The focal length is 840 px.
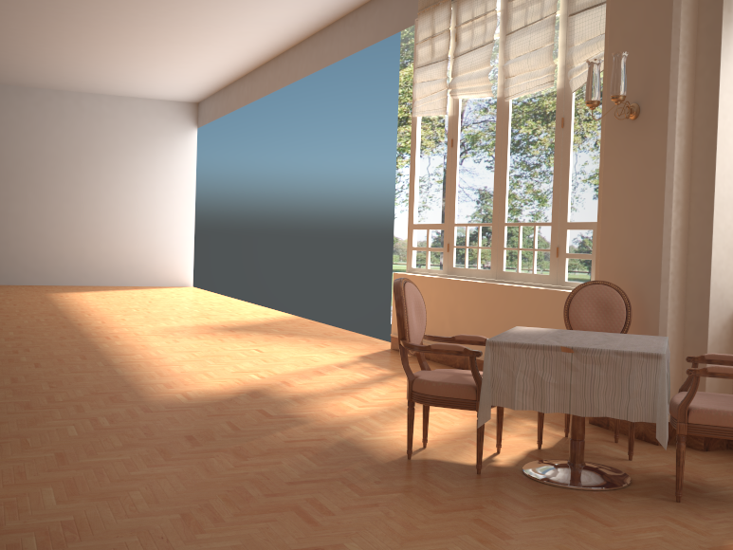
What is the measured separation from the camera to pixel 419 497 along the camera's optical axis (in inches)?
147

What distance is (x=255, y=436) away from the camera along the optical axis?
472 centimetres

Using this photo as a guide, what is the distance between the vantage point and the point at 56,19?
36.9ft

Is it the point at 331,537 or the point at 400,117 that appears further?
the point at 400,117

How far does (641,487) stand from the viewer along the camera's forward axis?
4033mm

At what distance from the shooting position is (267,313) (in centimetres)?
1246

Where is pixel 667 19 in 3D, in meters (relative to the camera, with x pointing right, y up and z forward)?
(1.72, 1.47, 4.88)

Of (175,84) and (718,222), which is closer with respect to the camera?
(718,222)

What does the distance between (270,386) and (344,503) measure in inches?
111

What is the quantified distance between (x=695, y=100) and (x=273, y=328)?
6513mm

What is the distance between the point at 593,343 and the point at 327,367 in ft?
12.3

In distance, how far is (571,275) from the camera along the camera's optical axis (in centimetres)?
643

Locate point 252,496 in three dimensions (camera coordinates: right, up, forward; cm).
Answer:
(-49, -96, 363)

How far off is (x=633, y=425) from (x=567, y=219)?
7.53ft

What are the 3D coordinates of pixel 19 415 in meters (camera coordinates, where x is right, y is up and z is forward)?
(-2.09, -0.85, 4.99)

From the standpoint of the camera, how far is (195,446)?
14.6 feet

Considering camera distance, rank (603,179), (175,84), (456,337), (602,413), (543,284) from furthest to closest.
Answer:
(175,84), (543,284), (603,179), (456,337), (602,413)

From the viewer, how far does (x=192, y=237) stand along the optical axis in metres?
18.2

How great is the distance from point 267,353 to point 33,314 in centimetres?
454

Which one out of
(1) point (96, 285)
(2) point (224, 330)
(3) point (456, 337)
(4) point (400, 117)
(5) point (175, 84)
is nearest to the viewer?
(3) point (456, 337)

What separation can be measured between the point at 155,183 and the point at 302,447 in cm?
1419

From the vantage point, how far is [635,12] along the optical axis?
512 centimetres
